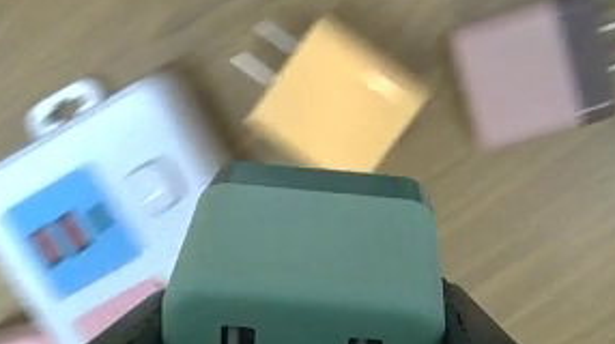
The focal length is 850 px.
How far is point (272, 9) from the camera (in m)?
0.284
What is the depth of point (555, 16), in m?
0.255
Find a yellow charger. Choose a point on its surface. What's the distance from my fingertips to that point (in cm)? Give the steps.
Where the fingertips would meet: pixel (307, 309), depth ~ 14.9 cm
Yellow charger: pixel (340, 102), depth ~ 26.3 cm
Ahead = object depth - fingertip depth = 26.3 - 14.9 = 11.4 cm
Right of the fingertips ~ 0.6 cm
Down from the fingertips ~ -4.9 cm
Straight-line distance = sqrt(ahead**2 + right**2 + down**2) = sqrt(11.4**2 + 0.6**2 + (-4.9)**2) = 12.4 cm
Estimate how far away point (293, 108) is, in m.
0.264
